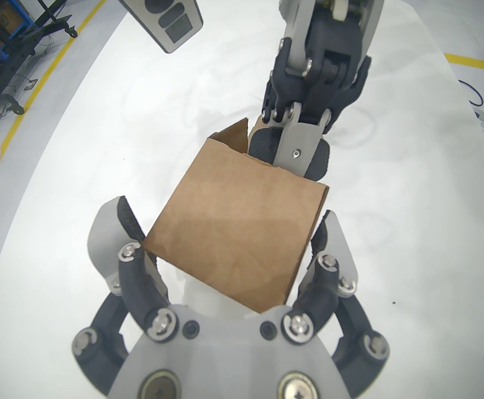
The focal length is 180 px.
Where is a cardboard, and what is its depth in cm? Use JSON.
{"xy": [236, 225], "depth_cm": 9.4}
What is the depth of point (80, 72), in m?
1.32
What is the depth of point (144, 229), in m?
0.18
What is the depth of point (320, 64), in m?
0.07
